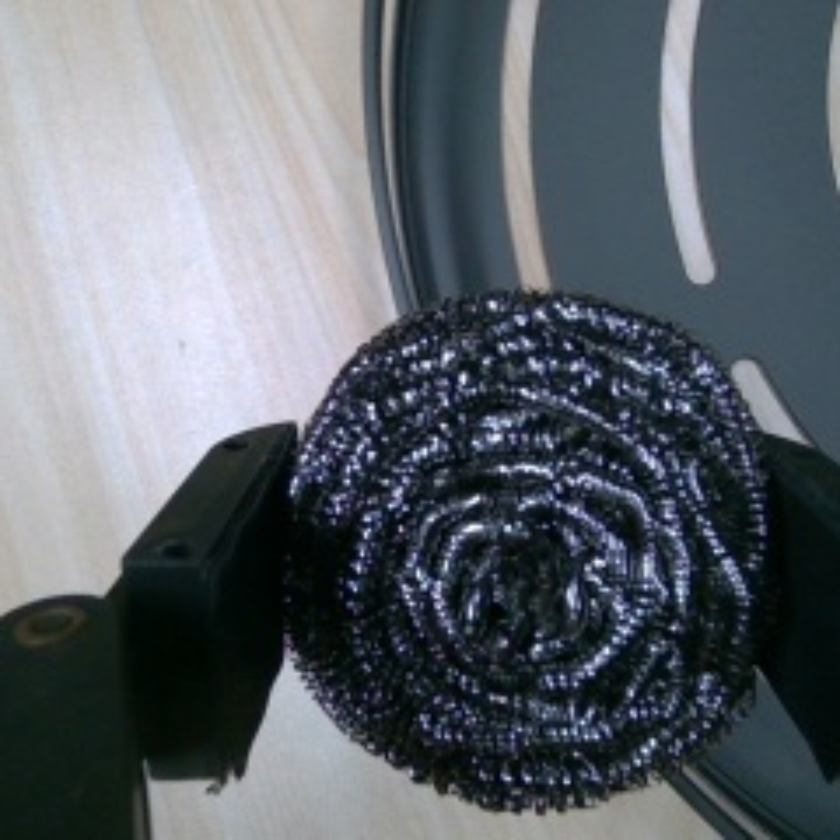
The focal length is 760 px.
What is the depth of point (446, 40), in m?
0.196
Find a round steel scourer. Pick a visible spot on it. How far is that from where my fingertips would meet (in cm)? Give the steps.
Where the fingertips would meet: pixel (493, 463), depth ≈ 11.2 cm
Round steel scourer: pixel (530, 575), depth ≈ 6.8 cm
Forward = object depth - fingertip depth = 6.8 - 11.2 = -4.4 cm
Right of the fingertips ≈ 0.0 cm
Down from the fingertips ≈ 0.7 cm
Distance = √(forward² + right² + down²) = √((-4.4)² + 0.0² + 0.7²) = 4.5 cm
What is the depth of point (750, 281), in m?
0.187
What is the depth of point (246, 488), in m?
0.073
